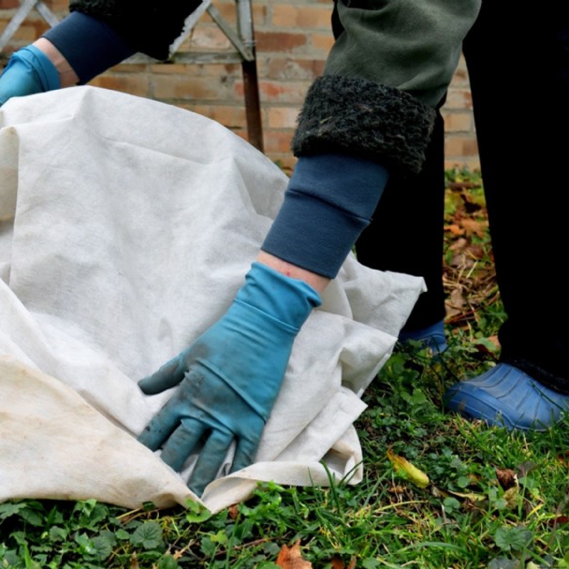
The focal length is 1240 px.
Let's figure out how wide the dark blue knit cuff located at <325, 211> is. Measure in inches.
~4.0in

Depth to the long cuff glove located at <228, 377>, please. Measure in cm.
~139.8cm

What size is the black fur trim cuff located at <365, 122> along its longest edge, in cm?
~14.8cm

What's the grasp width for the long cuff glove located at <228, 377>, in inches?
~4.7in

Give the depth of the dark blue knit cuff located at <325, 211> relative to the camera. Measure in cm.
~142.1cm

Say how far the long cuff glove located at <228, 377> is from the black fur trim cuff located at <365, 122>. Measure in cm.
~32.8cm

